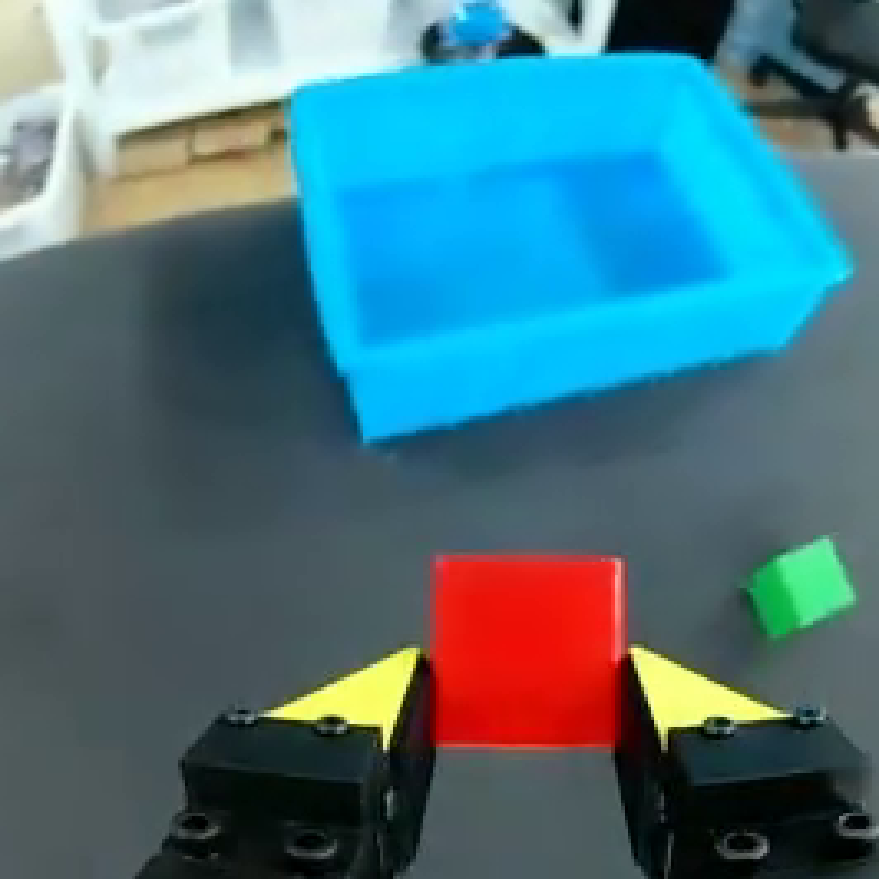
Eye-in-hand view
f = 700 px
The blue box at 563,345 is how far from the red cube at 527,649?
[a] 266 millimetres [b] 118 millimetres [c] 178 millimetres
c
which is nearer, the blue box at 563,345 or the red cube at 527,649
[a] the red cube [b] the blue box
a
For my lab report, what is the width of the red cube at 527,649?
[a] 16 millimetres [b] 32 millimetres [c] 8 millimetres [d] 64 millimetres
b
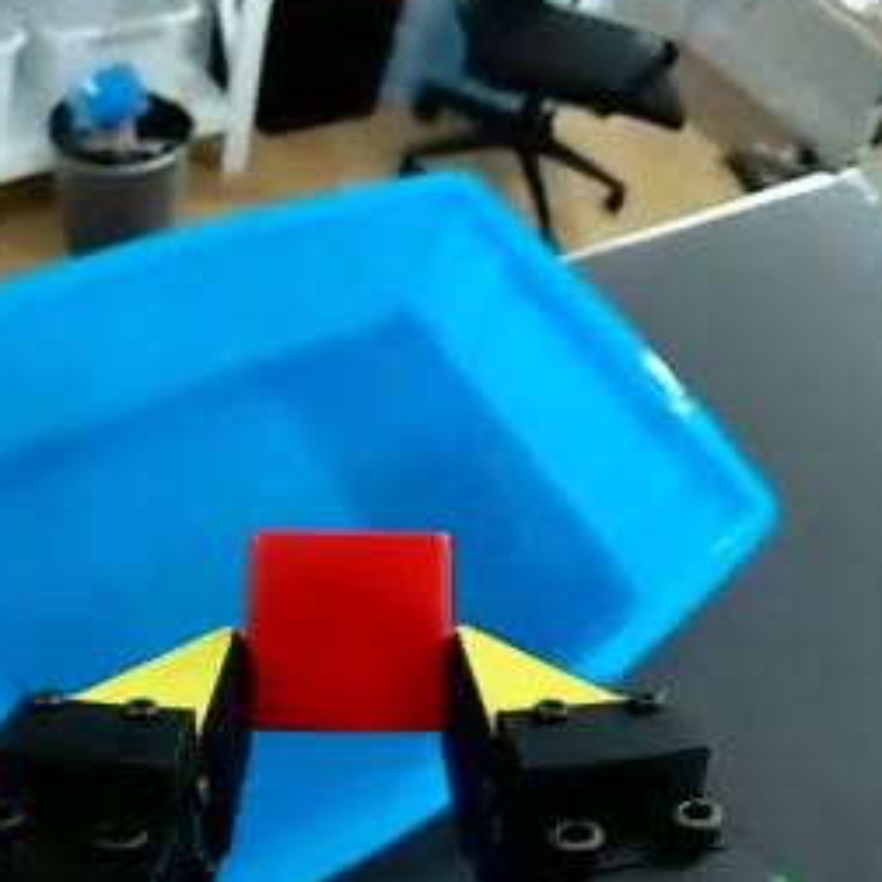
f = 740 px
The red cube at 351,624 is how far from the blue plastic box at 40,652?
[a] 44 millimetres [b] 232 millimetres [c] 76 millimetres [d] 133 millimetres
d
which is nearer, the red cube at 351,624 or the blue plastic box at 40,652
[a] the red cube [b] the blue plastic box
a
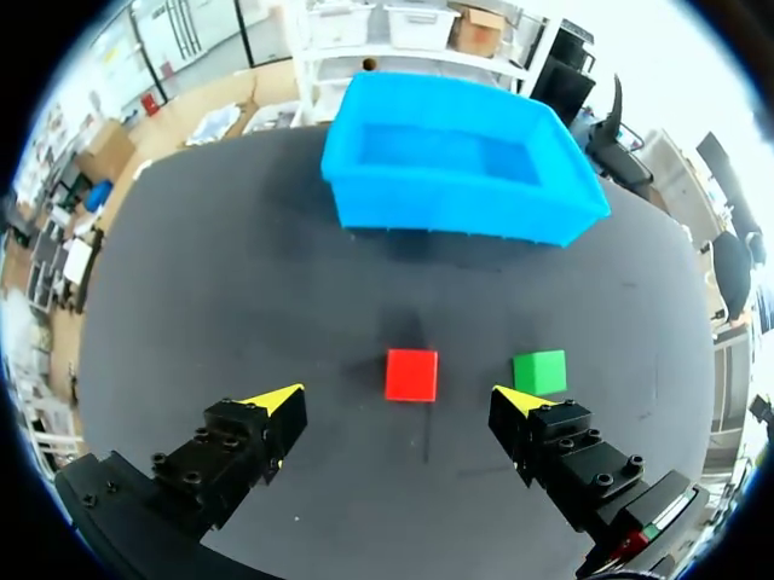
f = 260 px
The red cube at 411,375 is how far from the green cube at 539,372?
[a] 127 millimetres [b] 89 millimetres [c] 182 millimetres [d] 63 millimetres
b
